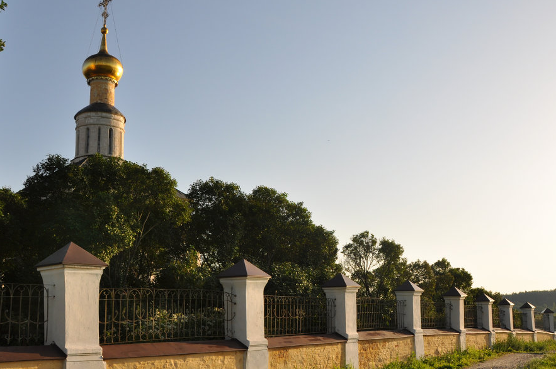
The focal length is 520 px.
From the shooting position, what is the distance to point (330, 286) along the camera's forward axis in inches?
453

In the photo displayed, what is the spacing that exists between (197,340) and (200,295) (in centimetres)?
77

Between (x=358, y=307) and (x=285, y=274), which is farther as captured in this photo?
(x=285, y=274)

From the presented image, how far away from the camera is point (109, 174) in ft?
50.0

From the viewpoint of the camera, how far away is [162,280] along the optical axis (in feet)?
51.4

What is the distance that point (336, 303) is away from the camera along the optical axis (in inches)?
448

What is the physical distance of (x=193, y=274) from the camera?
14.8 meters

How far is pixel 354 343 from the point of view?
11134 millimetres

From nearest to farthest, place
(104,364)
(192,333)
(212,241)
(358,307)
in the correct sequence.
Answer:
(104,364)
(192,333)
(358,307)
(212,241)

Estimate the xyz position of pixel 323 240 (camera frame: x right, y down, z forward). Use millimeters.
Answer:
(1959, 2384, 21888)

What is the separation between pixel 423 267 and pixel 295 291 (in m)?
15.7

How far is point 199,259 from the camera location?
64.5 ft

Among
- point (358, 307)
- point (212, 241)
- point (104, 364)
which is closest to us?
point (104, 364)

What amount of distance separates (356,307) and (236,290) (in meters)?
3.34

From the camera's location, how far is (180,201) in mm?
16321

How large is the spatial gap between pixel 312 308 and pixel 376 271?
1444cm

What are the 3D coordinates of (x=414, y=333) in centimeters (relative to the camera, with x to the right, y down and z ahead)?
(352, 387, 1309)

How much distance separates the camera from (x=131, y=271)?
16757 mm

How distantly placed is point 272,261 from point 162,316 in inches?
468

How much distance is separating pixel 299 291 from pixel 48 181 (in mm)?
7966

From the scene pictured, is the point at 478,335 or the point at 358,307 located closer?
the point at 358,307

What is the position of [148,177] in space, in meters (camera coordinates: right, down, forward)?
(-3.72, -0.19, 15.39)

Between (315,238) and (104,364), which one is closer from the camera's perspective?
(104,364)
